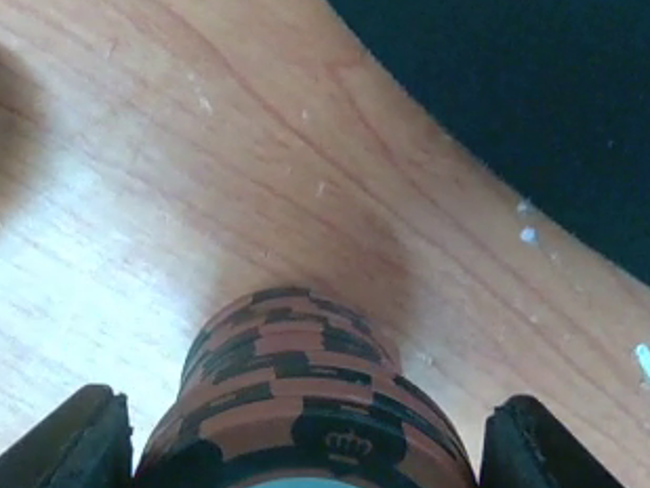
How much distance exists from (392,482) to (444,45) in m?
0.080

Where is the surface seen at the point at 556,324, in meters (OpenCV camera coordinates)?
(0.043, 0.015, 0.156)

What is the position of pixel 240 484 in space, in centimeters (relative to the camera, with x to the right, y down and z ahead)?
(-0.8, 2.4, 8.4)

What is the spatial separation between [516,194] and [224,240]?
0.053 meters

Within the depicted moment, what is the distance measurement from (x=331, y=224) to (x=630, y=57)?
0.059 meters

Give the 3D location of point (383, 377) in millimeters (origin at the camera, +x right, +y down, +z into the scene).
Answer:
(7, 15, 97)

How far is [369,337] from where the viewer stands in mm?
141

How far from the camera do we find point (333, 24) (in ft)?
0.455

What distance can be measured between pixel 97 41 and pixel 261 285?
5.2 cm

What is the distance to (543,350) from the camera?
15.7cm

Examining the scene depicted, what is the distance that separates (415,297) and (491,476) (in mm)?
60

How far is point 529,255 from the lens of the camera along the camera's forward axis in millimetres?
152

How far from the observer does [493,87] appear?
141 millimetres

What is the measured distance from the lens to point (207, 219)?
5.80 inches

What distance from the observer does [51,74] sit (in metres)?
0.139

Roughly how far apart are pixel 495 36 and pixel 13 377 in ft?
0.349

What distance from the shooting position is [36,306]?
0.493 feet

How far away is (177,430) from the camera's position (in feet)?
0.294
